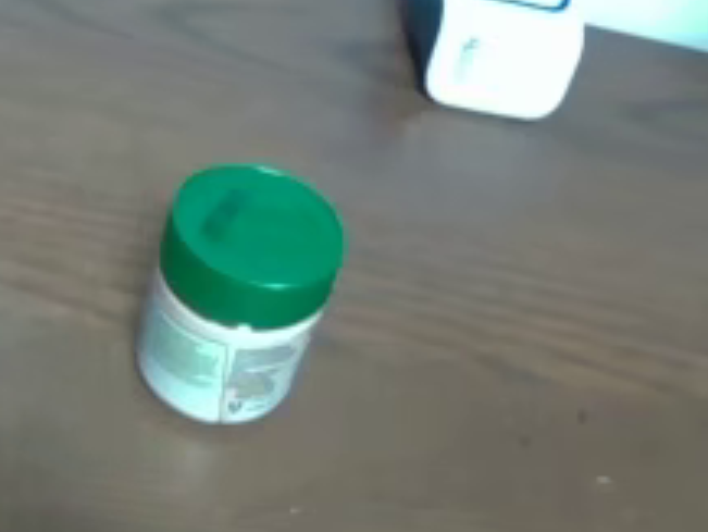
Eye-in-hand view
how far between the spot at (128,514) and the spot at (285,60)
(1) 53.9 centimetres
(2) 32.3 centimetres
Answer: (2) 32.3 centimetres
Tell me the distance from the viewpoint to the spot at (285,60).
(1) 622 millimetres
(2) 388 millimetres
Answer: (1) 622 millimetres
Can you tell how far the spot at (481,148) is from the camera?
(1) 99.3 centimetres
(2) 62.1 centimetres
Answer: (2) 62.1 centimetres
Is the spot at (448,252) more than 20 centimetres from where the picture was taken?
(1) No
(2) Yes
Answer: (2) Yes
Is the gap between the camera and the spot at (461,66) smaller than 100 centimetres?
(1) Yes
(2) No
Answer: (1) Yes
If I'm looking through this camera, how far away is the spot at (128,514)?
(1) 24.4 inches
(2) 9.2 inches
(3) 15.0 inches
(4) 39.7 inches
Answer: (3) 15.0 inches
